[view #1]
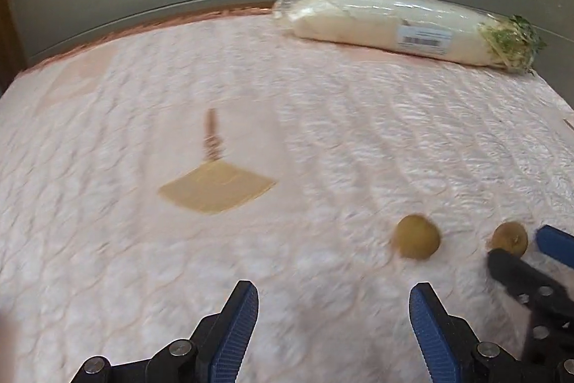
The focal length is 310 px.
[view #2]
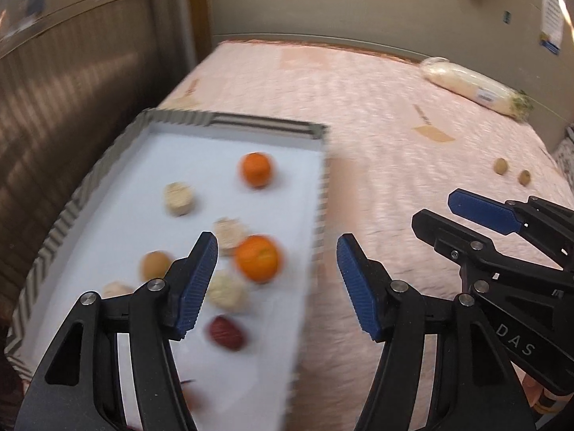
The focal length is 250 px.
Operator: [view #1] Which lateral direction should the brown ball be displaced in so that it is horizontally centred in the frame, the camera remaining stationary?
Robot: left
